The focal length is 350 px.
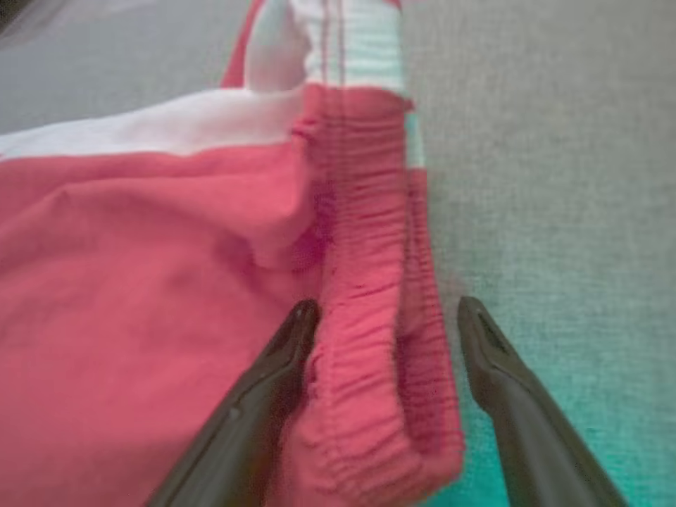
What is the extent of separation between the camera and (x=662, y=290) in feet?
0.272

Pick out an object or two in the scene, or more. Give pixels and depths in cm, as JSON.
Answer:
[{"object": "elastic waistband", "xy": [360, 232], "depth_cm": 8.6}]

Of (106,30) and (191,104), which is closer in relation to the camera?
(191,104)

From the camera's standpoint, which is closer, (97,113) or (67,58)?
(97,113)

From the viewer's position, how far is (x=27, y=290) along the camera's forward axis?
0.430 ft

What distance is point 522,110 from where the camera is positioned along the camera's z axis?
0.403 feet

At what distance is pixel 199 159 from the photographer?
12.0 centimetres

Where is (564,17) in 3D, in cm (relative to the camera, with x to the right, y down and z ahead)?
(9.7, -10.2, 14.2)

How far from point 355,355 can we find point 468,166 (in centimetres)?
8.0

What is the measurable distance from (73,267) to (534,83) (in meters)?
0.179

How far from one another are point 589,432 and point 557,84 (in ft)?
0.395

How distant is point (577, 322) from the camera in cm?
8.6

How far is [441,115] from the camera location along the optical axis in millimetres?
133

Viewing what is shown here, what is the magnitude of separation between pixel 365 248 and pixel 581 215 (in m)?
0.070

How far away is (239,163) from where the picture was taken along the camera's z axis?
11.5 centimetres

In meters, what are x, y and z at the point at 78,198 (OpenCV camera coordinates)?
(-0.085, -0.018, 0.125)

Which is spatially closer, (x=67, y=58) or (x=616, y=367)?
(x=616, y=367)

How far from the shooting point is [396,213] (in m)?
0.086
